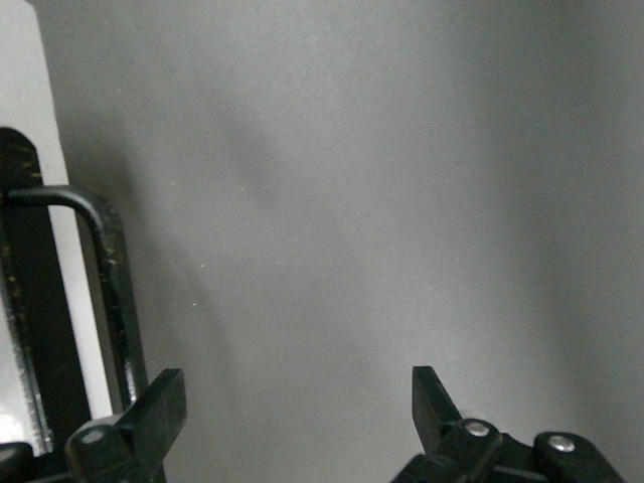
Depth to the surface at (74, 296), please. Approx. 17.5 centimetres.
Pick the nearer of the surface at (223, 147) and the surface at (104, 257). The surface at (104, 257).
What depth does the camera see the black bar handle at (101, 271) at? Approx. 14.7 centimetres.
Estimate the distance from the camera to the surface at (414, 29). Approx. 27.5 centimetres.
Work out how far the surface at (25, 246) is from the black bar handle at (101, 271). Approx. 3.7 centimetres.
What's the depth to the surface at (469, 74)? Approx. 28.4 centimetres.
